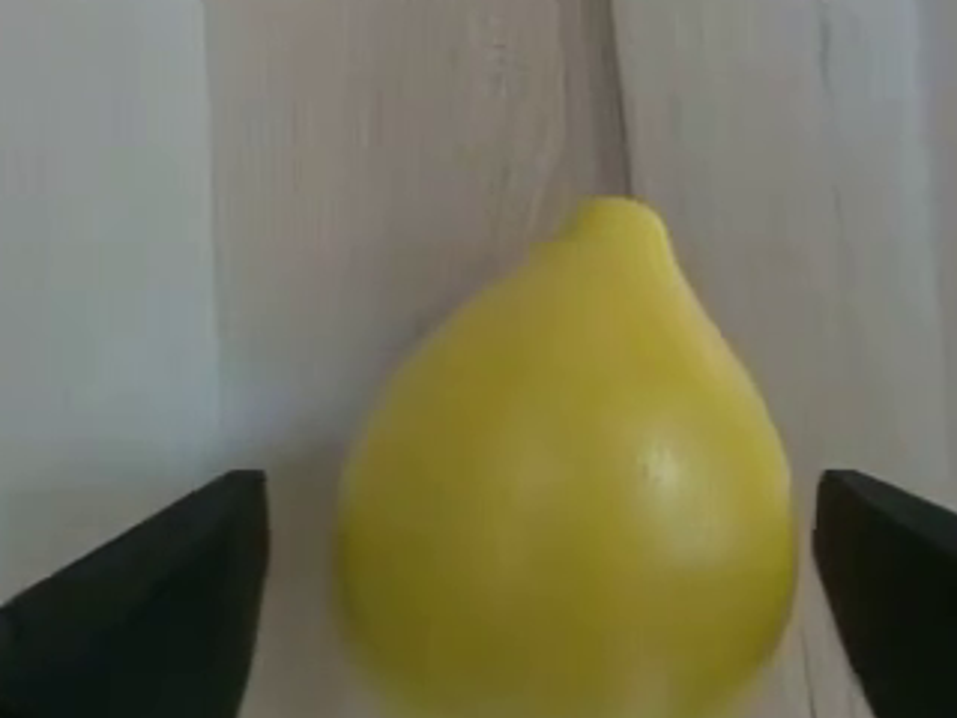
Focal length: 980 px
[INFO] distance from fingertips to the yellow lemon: 2.6 cm
